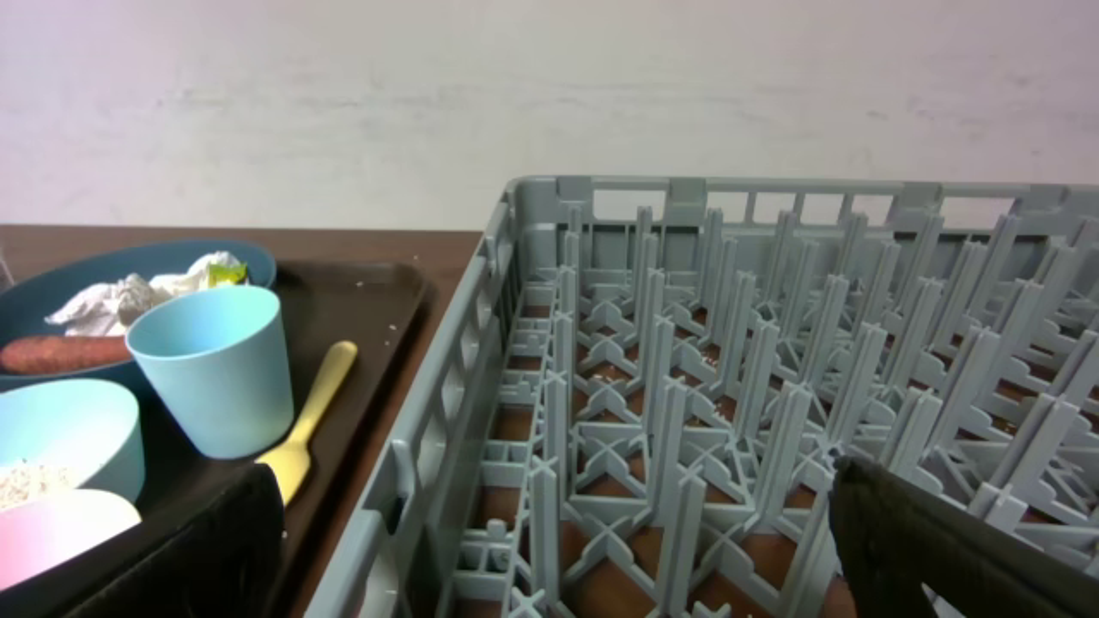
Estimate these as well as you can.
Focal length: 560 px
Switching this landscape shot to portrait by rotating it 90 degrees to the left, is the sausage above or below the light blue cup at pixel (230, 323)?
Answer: Below.
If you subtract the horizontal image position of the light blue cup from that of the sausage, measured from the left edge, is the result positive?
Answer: No.
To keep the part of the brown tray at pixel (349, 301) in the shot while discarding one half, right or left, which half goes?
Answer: Right.
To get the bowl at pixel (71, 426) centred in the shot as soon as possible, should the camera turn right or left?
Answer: Left.
